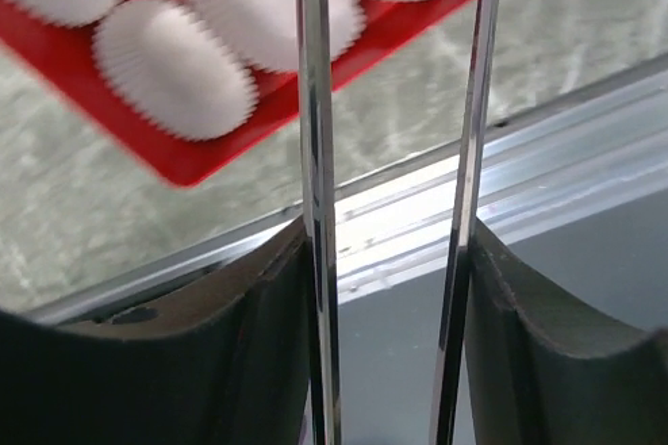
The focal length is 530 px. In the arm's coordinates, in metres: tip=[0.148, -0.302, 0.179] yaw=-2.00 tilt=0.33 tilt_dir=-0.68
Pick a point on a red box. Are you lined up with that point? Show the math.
Red box: at (57, 53)
Where the gripper would land: (380, 27)
Offset right in the picture ~ -0.153 m
Offset up in the picture ~ 0.003 m
Picture right, in the arm's axes = (cos(yaw), sin(yaw)) = (cos(-2.00), sin(-2.00)) = (-0.416, -0.909)
Picture up, in the arm's axes = (-sin(yaw), cos(yaw)) = (0.909, -0.416)
Move = offset right * picture right + offset up * picture up = -0.153 * (-0.416, -0.909) + 0.003 * (0.909, -0.416) = (0.066, 0.138) m
Target = tip + move = (0.148, -0.302) + (0.066, 0.138) = (0.214, -0.164) m
Length of the move = sqrt(0.066**2 + 0.138**2) = 0.153 m
Lined up (within 0.02 m)? 0.153 >= 0.02, so no
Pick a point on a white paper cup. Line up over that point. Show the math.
White paper cup: at (160, 57)
Where the gripper would land: (380, 27)
Offset right in the picture ~ -0.119 m
Offset up in the picture ~ -0.012 m
Picture right, in the arm's axes = (cos(yaw), sin(yaw)) = (cos(-2.00), sin(-2.00)) = (-0.416, -0.909)
Picture up, in the arm's axes = (-sin(yaw), cos(yaw)) = (0.909, -0.416)
Move = offset right * picture right + offset up * picture up = -0.119 * (-0.416, -0.909) + (-0.012) * (0.909, -0.416) = (0.039, 0.113) m
Target = tip + move = (0.148, -0.302) + (0.039, 0.113) = (0.187, -0.189) m
Length of the move = sqrt(0.039**2 + 0.113**2) = 0.120 m
Already lined up (within 0.02 m)? 0.120 >= 0.02, so no
